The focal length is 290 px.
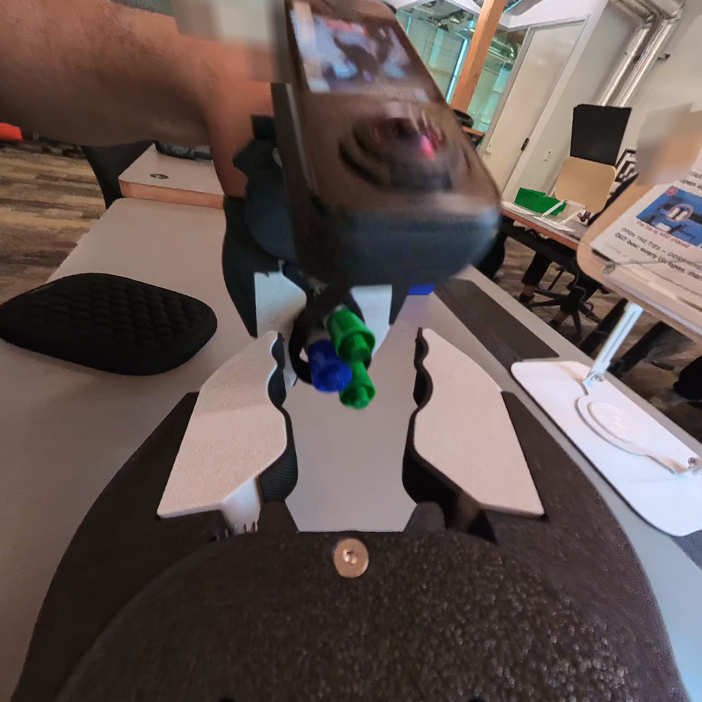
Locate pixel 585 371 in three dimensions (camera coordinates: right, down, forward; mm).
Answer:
(354, 31, 445)

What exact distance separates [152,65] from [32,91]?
0.078 metres

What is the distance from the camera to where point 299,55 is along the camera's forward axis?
65 millimetres

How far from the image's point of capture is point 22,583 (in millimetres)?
159

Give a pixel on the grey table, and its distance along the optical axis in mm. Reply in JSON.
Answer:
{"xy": [134, 436], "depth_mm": 231}

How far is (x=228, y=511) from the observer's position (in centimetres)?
6.2

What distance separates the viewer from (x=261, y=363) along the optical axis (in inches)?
4.08

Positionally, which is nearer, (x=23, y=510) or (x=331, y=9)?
(x=331, y=9)

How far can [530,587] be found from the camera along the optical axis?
4.6cm

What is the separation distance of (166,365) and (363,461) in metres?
0.207

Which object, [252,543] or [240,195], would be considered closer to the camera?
[252,543]

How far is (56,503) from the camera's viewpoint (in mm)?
189

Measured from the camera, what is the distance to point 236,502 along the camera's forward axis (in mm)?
62

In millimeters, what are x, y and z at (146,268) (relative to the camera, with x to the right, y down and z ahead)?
(-287, -115, 413)

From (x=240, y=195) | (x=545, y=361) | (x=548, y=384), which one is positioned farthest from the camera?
(x=545, y=361)

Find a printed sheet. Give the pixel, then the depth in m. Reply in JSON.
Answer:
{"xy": [653, 223], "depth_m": 0.301}

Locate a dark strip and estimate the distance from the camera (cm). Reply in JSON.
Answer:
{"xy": [494, 323], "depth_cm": 51.5}

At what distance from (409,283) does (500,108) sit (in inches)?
259.86

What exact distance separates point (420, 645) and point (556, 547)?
0.032 meters

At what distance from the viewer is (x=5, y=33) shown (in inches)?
5.72
